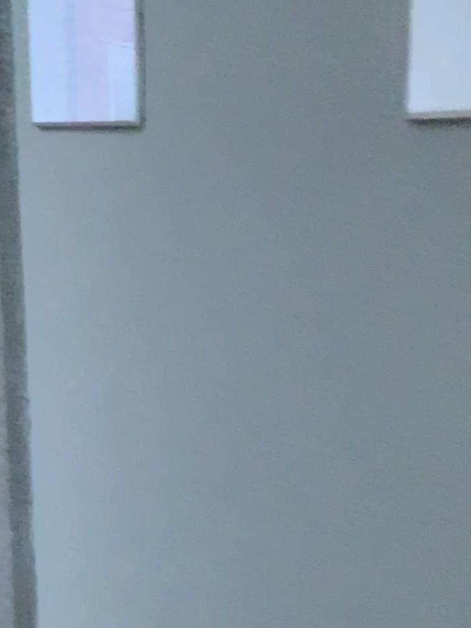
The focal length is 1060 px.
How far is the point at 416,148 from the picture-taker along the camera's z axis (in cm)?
65

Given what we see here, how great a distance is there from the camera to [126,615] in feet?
3.38

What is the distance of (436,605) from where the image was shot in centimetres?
66

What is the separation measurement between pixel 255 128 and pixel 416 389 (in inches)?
9.3

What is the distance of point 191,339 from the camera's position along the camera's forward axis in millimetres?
884

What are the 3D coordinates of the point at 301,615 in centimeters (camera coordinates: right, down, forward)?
(5, 22, 79)

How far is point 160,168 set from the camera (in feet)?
2.94

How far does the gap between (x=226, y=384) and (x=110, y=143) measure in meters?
0.27

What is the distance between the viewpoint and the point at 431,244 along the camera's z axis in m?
0.64

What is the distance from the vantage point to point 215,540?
34.7 inches

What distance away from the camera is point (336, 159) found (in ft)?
2.33

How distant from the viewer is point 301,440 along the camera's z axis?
0.77 meters

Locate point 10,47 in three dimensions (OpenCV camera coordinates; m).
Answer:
(-0.23, -0.27, 1.10)

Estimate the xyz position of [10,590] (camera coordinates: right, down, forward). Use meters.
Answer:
(-0.26, 0.32, 1.21)
